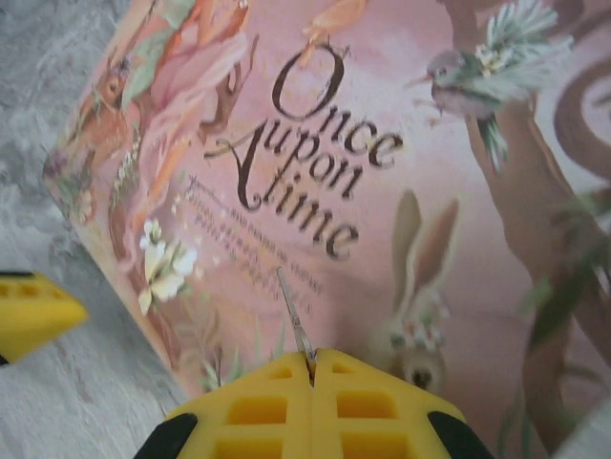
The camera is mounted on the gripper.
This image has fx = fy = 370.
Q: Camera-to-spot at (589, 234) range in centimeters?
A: about 7.7 centimetres
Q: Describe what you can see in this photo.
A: A pink illustrated item titled "Once upon a time" lies on a mottled grey surface, decorated with a rabbit, a bird, flowers and branches. Yellow gripper jaws reach in from the bottom, with a thin, pointed sliver sticking out from between them. Another yellow piece shows at the left edge.
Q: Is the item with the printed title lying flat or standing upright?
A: It is lying flat with its printed side facing the camera.
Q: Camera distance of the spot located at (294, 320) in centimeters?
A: about 10.8 centimetres
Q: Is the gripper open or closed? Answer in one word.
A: Closed
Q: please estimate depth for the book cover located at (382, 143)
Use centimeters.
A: about 10.5 centimetres
